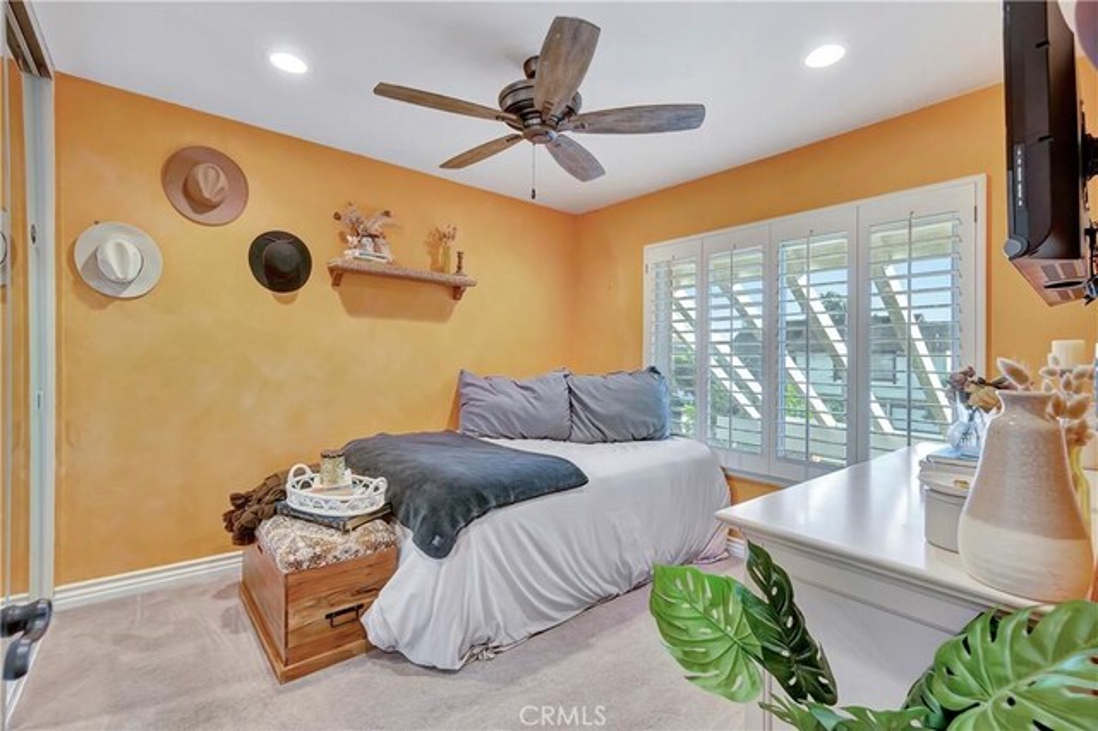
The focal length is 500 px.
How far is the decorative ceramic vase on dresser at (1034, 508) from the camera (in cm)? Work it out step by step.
Endpoints: (1027, 390), (1027, 600)
Actual span ≈ 30.2 cm
Apparent span = 600 − 390 = 210 px
Depth = focal length × actual span ÷ apparent span = 500 × 30.2 ÷ 210 = 71.9 cm
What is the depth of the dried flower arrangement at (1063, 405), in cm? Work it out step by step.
Endpoints: (999, 370), (1094, 370)
Actual span ≈ 15.5 cm
Apparent span = 1094 − 999 = 95 px
Depth = focal length × actual span ÷ apparent span = 500 × 15.5 ÷ 95 = 81.6 cm
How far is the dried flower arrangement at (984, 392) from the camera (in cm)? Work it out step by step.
Endpoints: (948, 384), (1000, 401)
Actual span ≈ 16.2 cm
Apparent span = √((1000 − 948)² + (401 − 384)²) = 55 px
Depth = focal length × actual span ÷ apparent span = 500 × 16.2 ÷ 55 = 147.3 cm
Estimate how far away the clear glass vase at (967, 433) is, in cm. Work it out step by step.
Endpoints: (971, 405), (959, 458)
Actual span ≈ 17.7 cm
Apparent span = √((971 − 959)² + (458 − 405)²) = 54 px
Depth = focal length × actual span ÷ apparent span = 500 × 17.7 ÷ 54 = 163.9 cm
